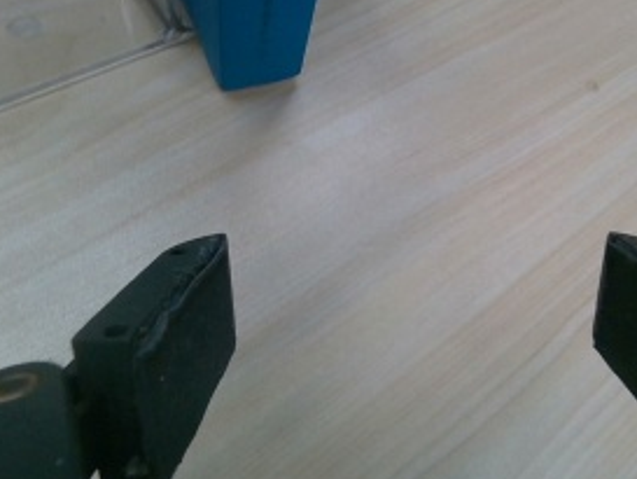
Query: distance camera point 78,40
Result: 167 millimetres.
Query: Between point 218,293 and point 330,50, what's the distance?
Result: 124 millimetres.
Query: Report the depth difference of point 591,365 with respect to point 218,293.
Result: 77 millimetres.
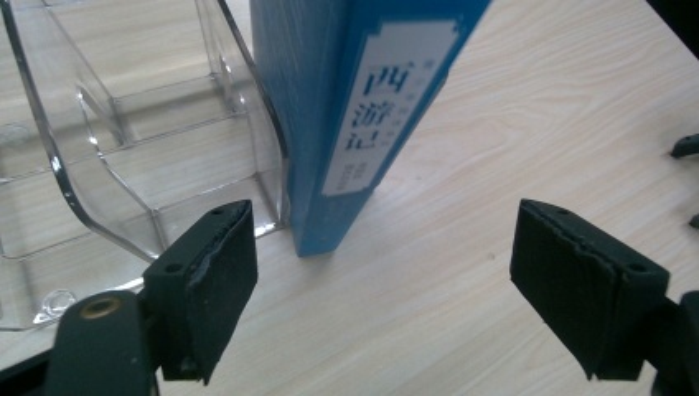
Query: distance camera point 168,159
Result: 260 millimetres.
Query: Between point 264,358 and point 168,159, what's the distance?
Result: 156 millimetres.
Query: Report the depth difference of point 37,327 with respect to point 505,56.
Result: -158 millimetres.
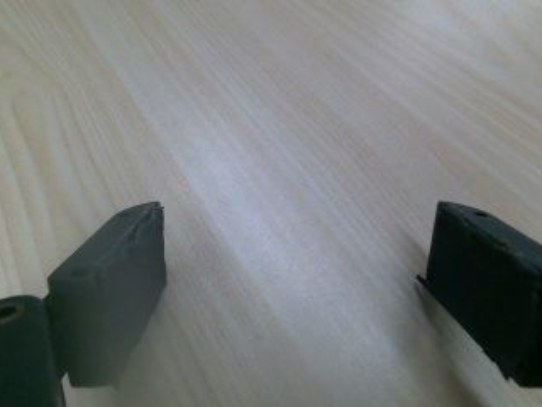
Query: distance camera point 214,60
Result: 149 millimetres.
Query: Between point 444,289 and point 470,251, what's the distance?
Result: 16 millimetres.
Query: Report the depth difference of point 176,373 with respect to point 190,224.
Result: -21 millimetres.
